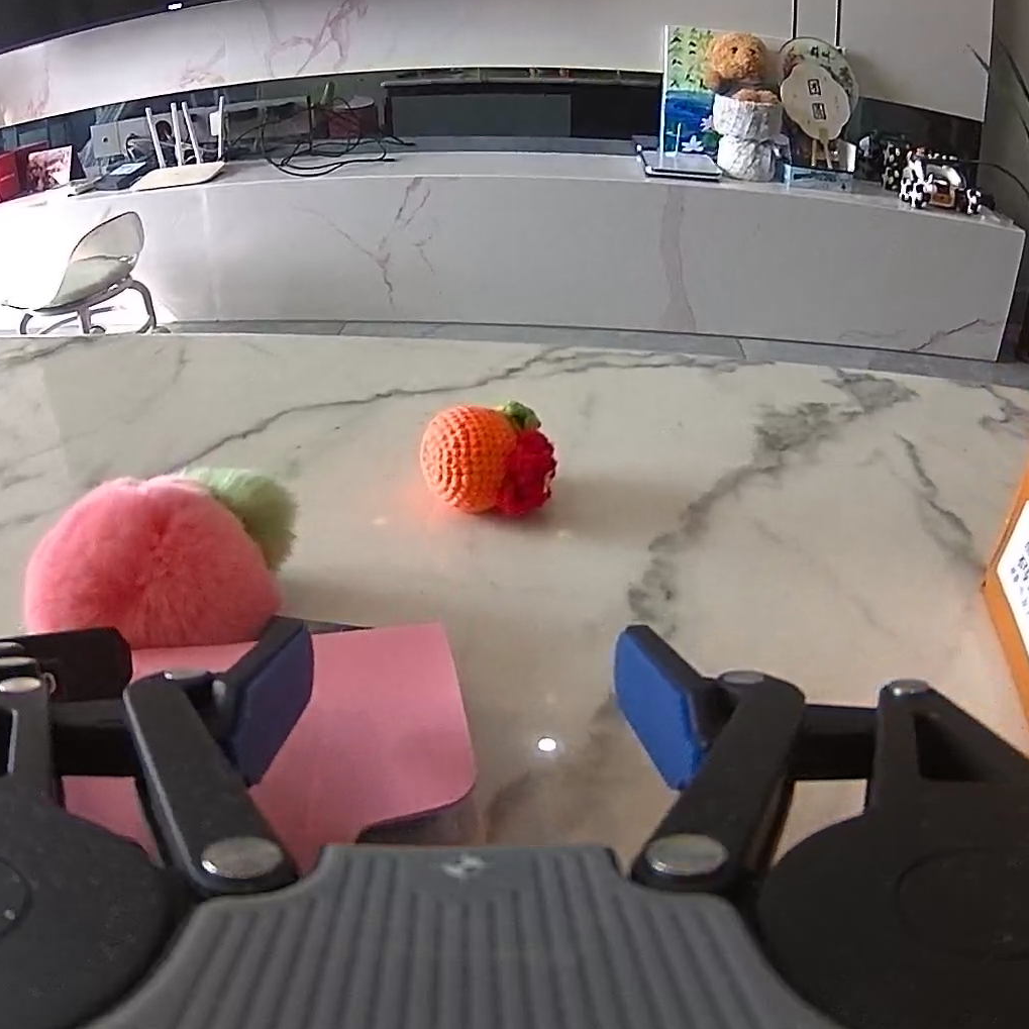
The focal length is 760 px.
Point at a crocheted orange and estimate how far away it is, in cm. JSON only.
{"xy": [482, 459], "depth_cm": 29.4}
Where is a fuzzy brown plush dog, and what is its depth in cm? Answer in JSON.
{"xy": [734, 64], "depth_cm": 128.4}
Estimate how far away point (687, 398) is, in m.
0.393
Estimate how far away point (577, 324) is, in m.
1.486
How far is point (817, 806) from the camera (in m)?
0.187
